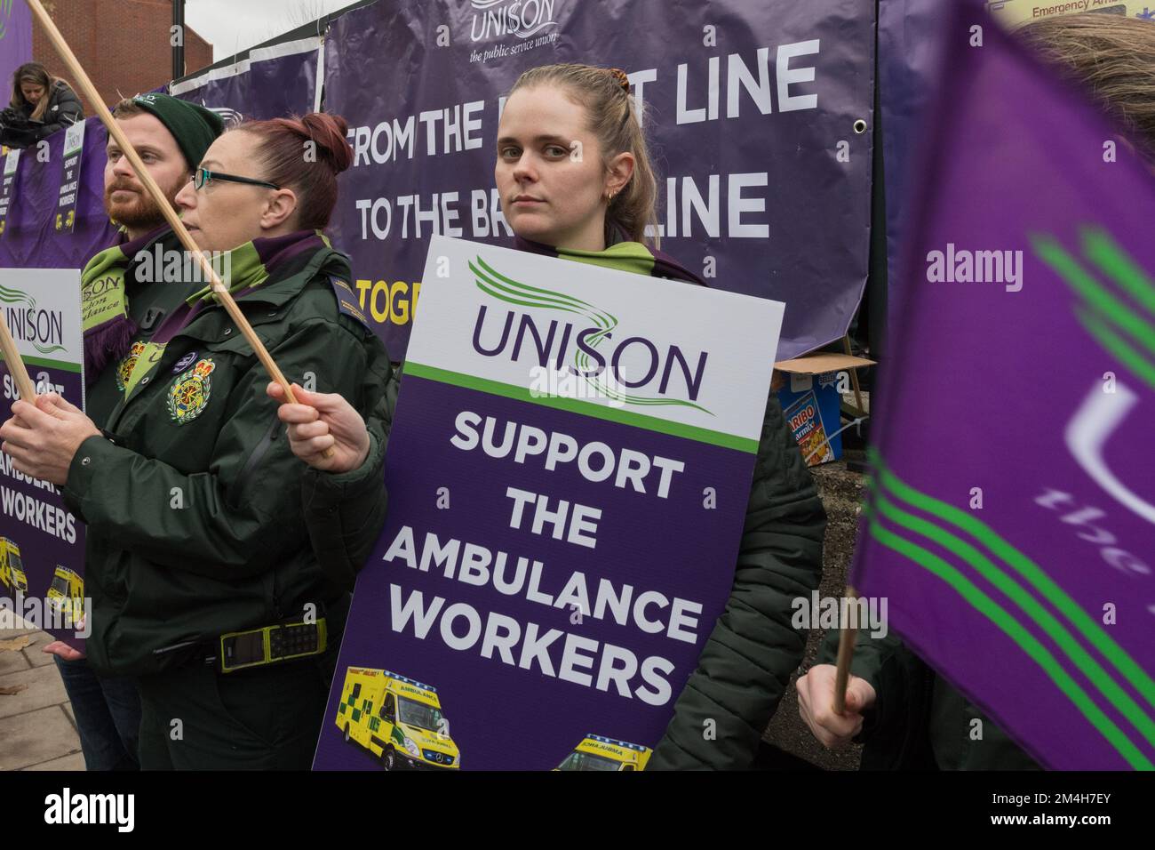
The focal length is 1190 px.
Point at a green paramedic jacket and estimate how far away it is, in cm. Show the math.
Position in the image: (740, 626)
Edges: (311, 496), (805, 635)
Apparent size = √((805 − 311)² + (635 − 496)²) = 513 px
True size ≈ 59.1 cm
Depth = focal length × true size / apparent size = 1190 × 59.1 / 513 = 137.1 cm
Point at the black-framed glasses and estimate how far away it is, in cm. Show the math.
Position in the image: (211, 176)
Edges: (193, 176), (280, 187)
Apparent size = √((280 − 193)² + (187 − 176)²) = 88 px
True size ≈ 12.2 cm
Depth = focal length × true size / apparent size = 1190 × 12.2 / 88 = 165.0 cm
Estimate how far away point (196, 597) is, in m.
1.500
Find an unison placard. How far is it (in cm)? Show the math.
Position in the image: (550, 515)
Edges: (449, 765), (647, 279)
Apparent size = √((647 − 449)² + (765 − 279)²) = 525 px
True size ≈ 61.1 cm
Depth = focal length × true size / apparent size = 1190 × 61.1 / 525 = 138.5 cm
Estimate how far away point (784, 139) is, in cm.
219.2
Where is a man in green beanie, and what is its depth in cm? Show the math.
Position in the image: (114, 348)
Edges: (91, 769), (155, 94)
Apparent size = √((155 − 91)² + (769 − 94)²) = 678 px
True size ≈ 110.1 cm
Depth = focal length × true size / apparent size = 1190 × 110.1 / 678 = 193.2 cm
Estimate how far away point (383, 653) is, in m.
1.406
